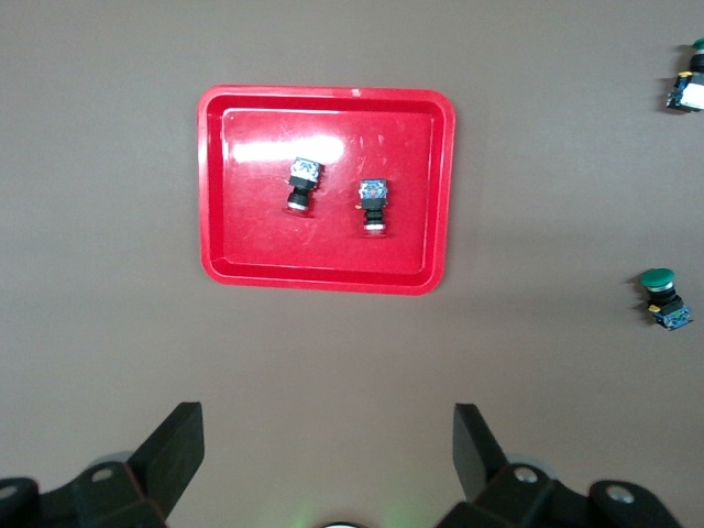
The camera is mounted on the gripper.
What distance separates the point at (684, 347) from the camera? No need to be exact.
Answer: Estimated at 60 centimetres.
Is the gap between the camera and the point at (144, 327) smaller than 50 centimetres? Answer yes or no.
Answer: no
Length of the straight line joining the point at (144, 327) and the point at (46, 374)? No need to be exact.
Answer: Best guess: 19 centimetres.
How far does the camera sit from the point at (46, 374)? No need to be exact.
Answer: About 67 centimetres from the camera.
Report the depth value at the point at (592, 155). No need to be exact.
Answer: Roughly 56 centimetres.
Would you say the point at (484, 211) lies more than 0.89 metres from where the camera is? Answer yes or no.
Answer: no
